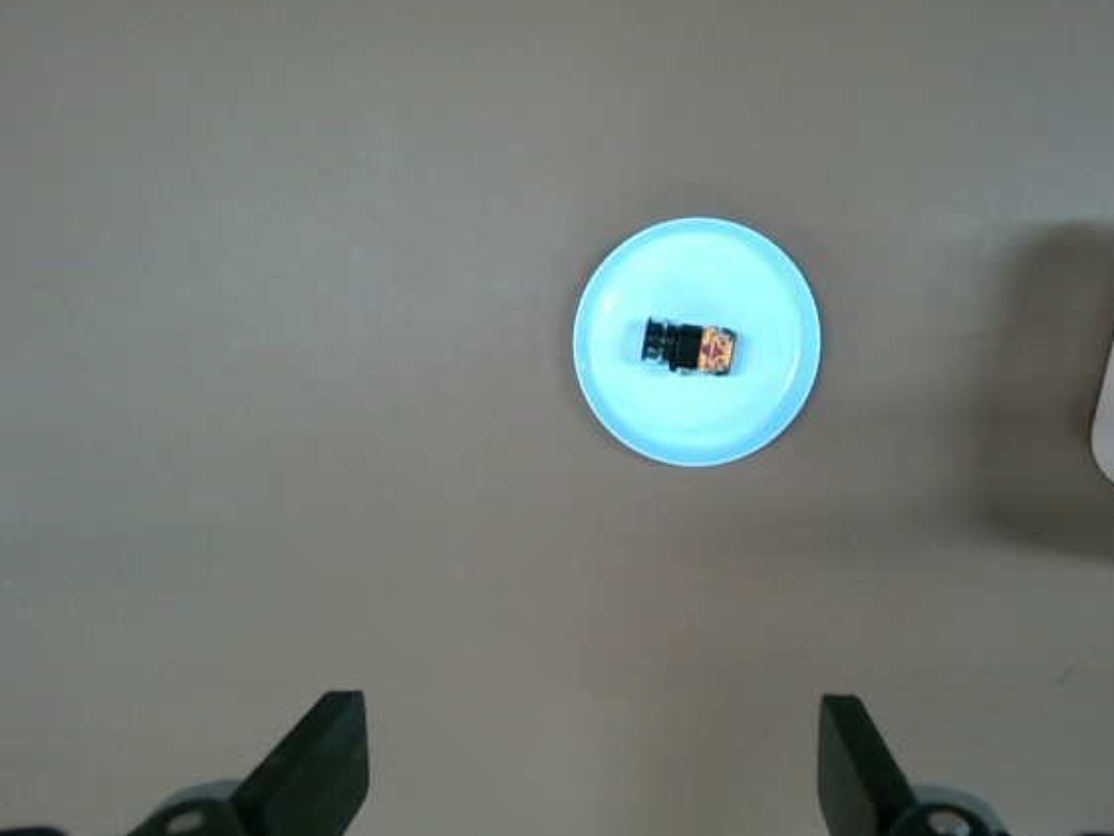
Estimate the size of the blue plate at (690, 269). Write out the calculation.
True size ≈ 18.6 cm
Opposite edges: (696, 219), (696, 465)
Size in the image = 465 - 219 = 246 px
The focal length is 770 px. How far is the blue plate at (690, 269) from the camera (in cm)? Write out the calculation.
Depth = focal length × true size / size in the image = 770 × 18.6 / 246 = 58.2 cm
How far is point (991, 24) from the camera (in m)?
0.56
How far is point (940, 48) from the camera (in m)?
0.56
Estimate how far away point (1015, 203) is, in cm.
57.9
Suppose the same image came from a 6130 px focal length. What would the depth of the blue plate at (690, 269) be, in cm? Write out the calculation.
Depth = focal length × true size / size in the image = 6130 × 18.6 / 246 = 463.5 cm
